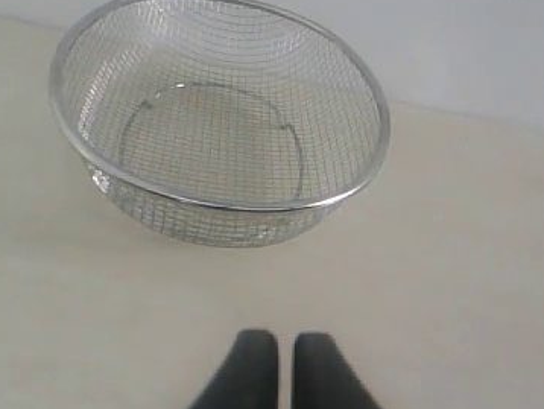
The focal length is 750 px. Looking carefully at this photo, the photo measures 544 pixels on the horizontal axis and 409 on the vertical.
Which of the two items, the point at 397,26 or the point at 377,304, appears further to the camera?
the point at 397,26

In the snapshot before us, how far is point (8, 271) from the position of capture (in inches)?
15.60

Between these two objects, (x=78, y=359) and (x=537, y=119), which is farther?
(x=537, y=119)

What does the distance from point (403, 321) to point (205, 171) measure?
0.569ft

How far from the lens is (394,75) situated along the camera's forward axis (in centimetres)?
66.0

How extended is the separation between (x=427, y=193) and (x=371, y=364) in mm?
192

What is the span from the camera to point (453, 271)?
46.8 cm

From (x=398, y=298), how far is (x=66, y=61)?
25.7cm

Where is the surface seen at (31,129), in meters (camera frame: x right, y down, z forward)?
(-0.162, -0.050, 0.513)

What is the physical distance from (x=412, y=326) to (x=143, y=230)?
166 millimetres

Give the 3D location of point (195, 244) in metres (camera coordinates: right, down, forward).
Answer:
(-0.045, 0.023, 0.442)

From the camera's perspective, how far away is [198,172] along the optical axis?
0.51 m

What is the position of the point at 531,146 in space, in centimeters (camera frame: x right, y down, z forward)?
(22.5, -5.0, 64.5)

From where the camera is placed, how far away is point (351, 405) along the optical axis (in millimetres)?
86

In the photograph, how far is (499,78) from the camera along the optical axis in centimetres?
65.5

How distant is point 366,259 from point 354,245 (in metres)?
0.01

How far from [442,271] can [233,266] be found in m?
0.13

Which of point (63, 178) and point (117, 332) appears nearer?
point (117, 332)

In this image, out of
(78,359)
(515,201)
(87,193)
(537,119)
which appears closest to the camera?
(78,359)

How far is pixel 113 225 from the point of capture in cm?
44.3

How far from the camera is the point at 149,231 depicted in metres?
0.44

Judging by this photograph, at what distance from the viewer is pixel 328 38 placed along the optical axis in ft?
1.86

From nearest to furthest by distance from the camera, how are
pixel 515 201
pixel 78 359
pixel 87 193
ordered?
pixel 78 359
pixel 87 193
pixel 515 201
